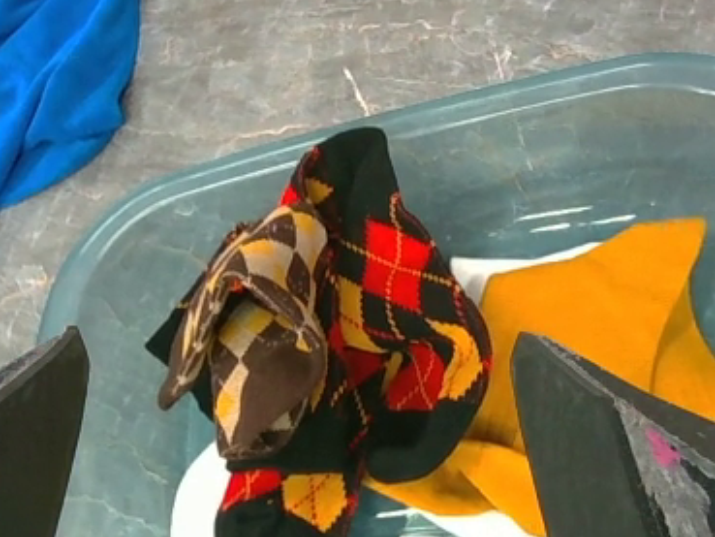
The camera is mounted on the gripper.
Suppose the robot is aiming for the brown argyle sock located at 254,334 but is positioned above the black-red-yellow argyle sock located at 409,305 by mistake. To fix this, should it move left or right? Answer: left
The gripper is over the black-red-yellow argyle sock located at 409,305 and must go to the brown argyle sock located at 254,334. Which way across the image should it move, right or left? Answer: left
